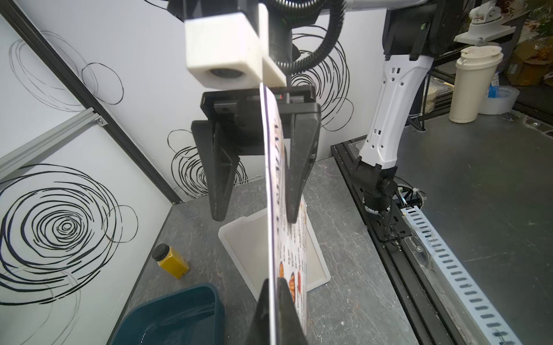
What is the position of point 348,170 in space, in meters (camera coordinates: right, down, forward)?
(0.248, -0.012, 0.652)

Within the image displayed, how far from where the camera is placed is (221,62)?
0.092m

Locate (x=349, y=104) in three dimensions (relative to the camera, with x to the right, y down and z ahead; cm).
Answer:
(26.3, -23.2, 67.7)

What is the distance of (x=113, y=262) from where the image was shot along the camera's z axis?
0.595 metres

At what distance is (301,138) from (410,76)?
1.006 ft

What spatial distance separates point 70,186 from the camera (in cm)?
54.2

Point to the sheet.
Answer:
(295,253)

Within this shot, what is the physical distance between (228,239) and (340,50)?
589 mm

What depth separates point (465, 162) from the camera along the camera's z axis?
0.531 metres

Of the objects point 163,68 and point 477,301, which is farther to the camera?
point 163,68

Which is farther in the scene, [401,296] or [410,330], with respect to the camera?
[401,296]

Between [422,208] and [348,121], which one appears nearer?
[422,208]

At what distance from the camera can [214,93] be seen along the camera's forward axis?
170mm

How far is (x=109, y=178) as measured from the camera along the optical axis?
648 mm

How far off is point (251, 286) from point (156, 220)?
58.5 cm

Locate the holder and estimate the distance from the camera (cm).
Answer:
(248, 247), 37.3 cm

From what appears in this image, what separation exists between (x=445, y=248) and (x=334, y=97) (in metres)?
0.496

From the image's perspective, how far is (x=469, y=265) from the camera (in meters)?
0.372

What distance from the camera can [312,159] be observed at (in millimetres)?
161
